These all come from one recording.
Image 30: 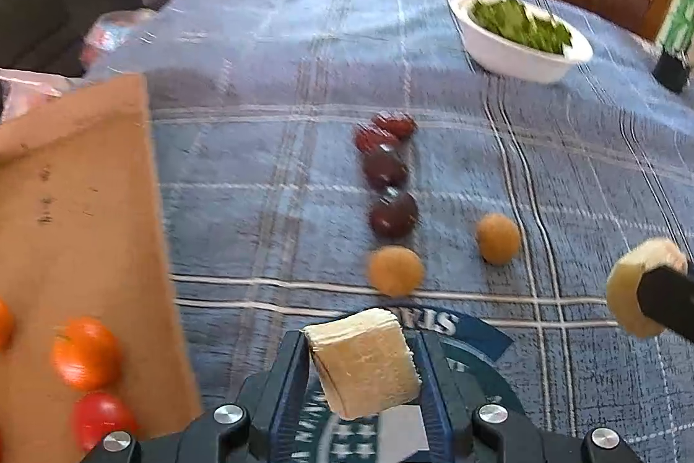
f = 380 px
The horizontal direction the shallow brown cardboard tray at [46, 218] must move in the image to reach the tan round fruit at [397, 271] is right.
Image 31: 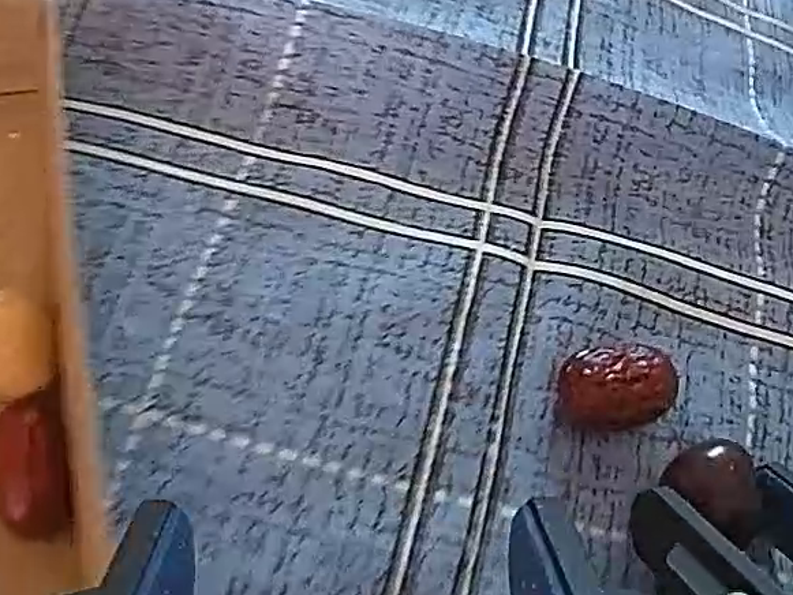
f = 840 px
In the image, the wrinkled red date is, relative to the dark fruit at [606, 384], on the left.
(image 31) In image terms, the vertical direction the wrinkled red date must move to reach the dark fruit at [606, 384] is up.
